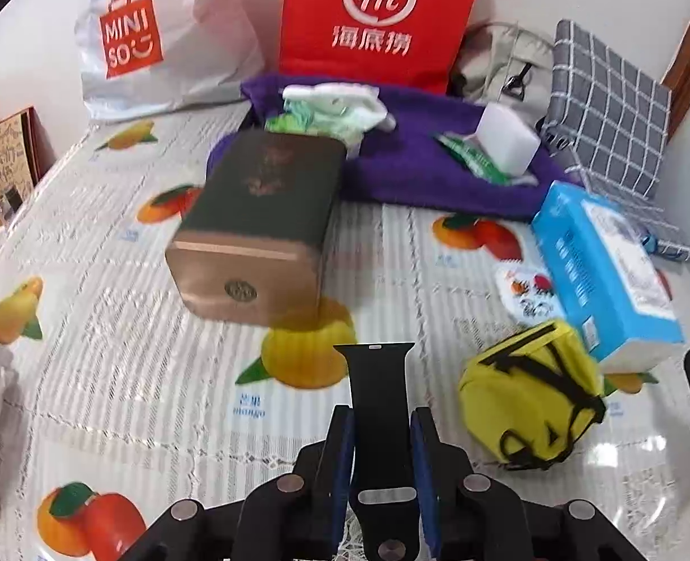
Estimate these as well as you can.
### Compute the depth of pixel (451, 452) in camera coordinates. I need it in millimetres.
84 mm

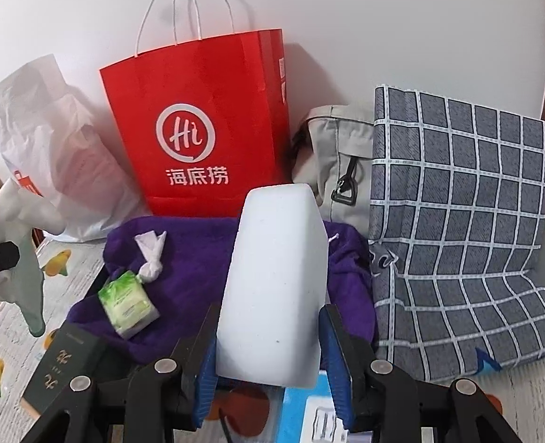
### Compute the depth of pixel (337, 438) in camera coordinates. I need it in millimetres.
160 mm

